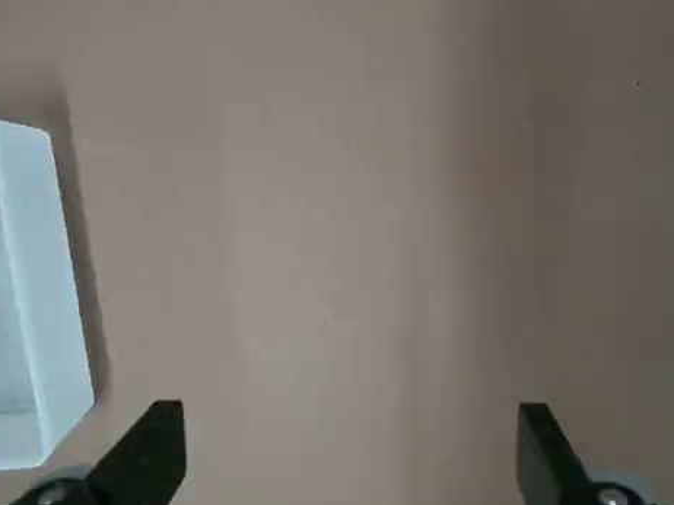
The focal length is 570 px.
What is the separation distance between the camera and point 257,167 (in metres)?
0.582

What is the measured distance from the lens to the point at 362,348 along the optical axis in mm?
602

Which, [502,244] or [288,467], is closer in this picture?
[502,244]

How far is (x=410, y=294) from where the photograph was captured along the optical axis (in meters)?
0.588

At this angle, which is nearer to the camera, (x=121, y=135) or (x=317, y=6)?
(x=317, y=6)

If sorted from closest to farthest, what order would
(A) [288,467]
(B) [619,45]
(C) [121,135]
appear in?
1. (B) [619,45]
2. (C) [121,135]
3. (A) [288,467]

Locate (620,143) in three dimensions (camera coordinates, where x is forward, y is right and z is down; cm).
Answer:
(54.2, 28.5, -10.9)

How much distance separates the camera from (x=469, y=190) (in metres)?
0.565

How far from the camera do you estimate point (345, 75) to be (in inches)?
21.97

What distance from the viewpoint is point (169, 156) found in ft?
1.932

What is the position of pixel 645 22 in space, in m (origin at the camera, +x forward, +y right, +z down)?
(0.521, 0.303, -0.226)

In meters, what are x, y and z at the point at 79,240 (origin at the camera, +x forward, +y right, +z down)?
(0.613, -0.268, -0.014)

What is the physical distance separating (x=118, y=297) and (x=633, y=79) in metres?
0.574

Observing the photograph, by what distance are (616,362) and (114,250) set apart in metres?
0.540

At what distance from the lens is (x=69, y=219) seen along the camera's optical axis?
610 millimetres

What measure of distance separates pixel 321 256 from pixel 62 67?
1.061ft

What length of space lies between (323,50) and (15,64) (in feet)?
1.025

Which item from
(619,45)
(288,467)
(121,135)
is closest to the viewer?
(619,45)

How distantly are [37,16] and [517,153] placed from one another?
1.640 ft

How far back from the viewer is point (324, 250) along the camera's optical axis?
58.9 centimetres

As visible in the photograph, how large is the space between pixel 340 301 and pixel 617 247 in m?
0.292

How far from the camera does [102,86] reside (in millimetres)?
584

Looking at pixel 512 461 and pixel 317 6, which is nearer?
pixel 317 6
